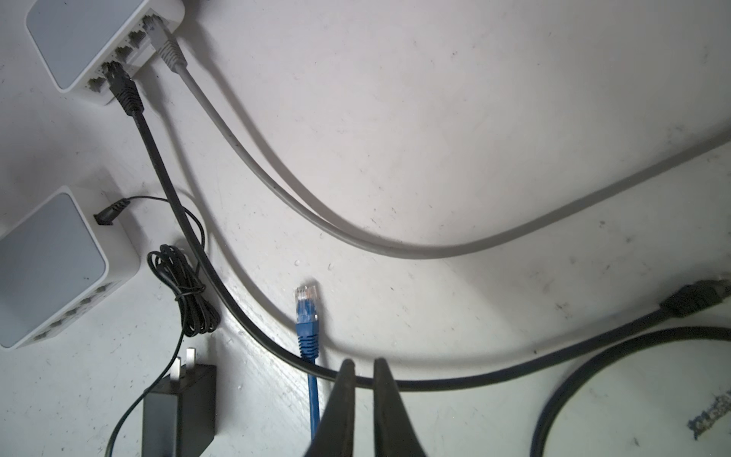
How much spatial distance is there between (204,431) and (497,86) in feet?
0.96

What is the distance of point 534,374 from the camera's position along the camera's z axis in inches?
6.49

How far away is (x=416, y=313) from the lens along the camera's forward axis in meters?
0.17

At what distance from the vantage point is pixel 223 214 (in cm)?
18.8

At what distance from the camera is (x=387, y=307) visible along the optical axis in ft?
0.57

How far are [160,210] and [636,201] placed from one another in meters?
0.33

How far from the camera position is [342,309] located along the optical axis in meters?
0.18

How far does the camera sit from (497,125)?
170mm

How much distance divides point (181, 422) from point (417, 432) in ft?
0.48

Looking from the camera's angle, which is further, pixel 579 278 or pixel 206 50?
pixel 206 50

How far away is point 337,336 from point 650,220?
0.21 meters

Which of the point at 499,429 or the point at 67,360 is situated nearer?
the point at 499,429

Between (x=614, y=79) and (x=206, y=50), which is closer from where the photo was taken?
(x=614, y=79)

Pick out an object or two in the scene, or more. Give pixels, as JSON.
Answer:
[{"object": "black cable", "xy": [474, 380]}, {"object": "bundled cord", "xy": [185, 288]}]

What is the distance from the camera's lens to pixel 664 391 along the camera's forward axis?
0.16 metres

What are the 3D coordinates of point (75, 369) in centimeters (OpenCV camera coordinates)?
(-22.4, 10.5, 19.8)

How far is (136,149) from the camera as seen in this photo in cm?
19.6

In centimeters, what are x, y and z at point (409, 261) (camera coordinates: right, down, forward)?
(3.1, 2.3, 17.4)
